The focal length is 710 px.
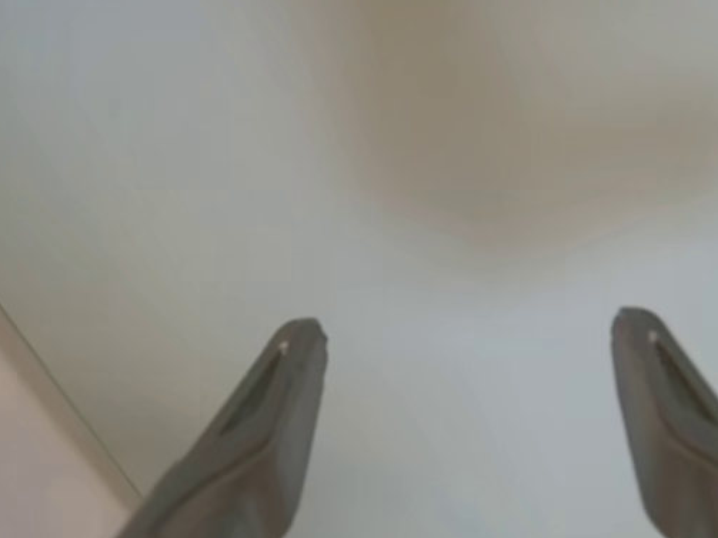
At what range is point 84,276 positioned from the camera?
233mm

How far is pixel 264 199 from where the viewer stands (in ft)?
0.699

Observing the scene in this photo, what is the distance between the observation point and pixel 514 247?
21.7cm

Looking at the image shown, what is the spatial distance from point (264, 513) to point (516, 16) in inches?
5.54

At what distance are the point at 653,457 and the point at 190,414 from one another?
211mm

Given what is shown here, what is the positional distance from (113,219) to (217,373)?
0.067 meters

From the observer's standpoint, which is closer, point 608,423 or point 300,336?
point 300,336

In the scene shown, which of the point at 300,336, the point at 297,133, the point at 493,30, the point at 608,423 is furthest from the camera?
the point at 608,423

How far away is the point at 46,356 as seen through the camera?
25.4 centimetres

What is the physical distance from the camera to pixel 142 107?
199 millimetres

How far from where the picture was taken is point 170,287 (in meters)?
0.234

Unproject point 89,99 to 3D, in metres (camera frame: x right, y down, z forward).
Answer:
(-0.072, -0.046, 0.198)

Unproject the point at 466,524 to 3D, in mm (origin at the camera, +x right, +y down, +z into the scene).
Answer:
(46, 111, 302)

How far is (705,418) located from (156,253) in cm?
18.1

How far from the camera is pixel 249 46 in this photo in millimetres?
186

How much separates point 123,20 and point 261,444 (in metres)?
0.138

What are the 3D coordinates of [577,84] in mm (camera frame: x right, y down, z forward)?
(60, -51, 185)

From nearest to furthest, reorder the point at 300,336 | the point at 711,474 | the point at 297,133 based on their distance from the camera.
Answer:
the point at 711,474 → the point at 300,336 → the point at 297,133

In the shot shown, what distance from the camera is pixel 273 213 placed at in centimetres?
21.6

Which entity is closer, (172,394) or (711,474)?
(711,474)

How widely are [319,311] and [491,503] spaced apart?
122mm

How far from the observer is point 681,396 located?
8.5 centimetres

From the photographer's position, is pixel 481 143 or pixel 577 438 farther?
pixel 577 438
